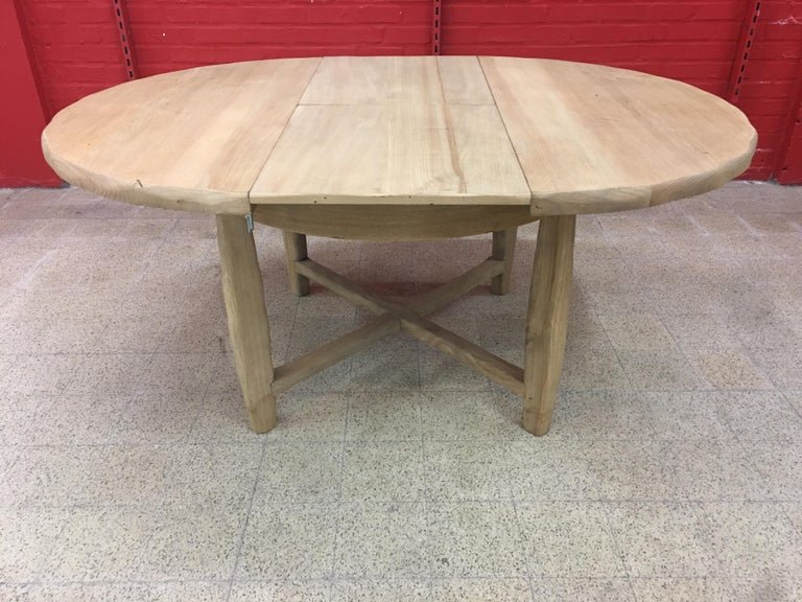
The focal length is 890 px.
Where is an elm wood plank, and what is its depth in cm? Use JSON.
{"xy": [394, 158], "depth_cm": 198.4}
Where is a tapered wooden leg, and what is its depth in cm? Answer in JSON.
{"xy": [546, 320], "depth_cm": 225.6}
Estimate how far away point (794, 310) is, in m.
2.974
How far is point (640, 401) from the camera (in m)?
2.535
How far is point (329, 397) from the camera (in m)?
2.565
